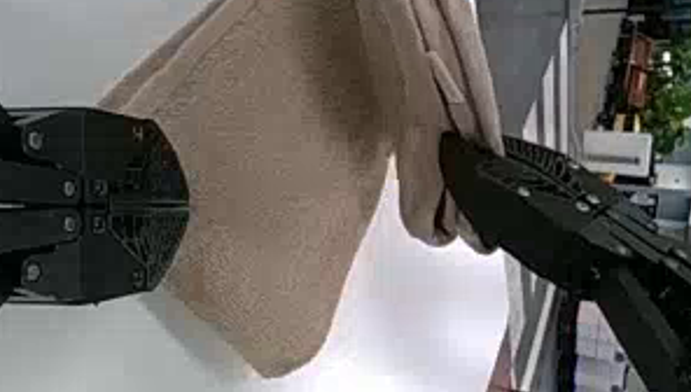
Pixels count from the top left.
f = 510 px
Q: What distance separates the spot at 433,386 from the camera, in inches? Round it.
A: Seen from the camera, the spot at 433,386 lies at a depth of 22 inches.
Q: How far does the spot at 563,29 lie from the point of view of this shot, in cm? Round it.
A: The distance between the lens and the spot at 563,29 is 562 centimeters.
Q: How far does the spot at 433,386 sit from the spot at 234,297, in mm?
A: The direct distance between the spot at 234,297 and the spot at 433,386 works out to 387 millimeters.
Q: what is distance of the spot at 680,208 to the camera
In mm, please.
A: From the viewpoint of this photo, the spot at 680,208 is 7868 millimeters away.
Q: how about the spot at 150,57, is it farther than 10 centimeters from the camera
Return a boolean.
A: True
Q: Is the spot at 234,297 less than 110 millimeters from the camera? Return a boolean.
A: False
